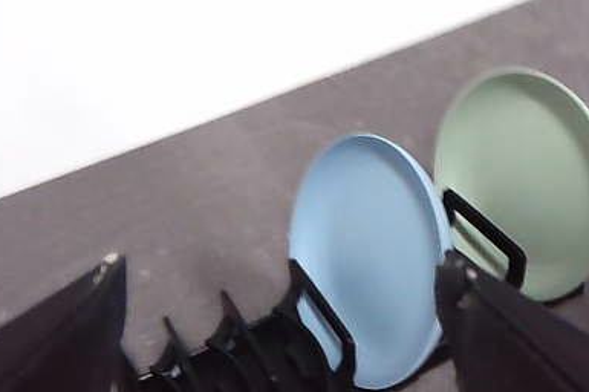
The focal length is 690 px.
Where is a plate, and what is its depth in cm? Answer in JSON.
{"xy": [369, 230], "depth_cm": 58.7}
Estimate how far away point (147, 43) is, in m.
0.854
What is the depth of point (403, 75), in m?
0.963
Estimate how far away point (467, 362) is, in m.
0.117
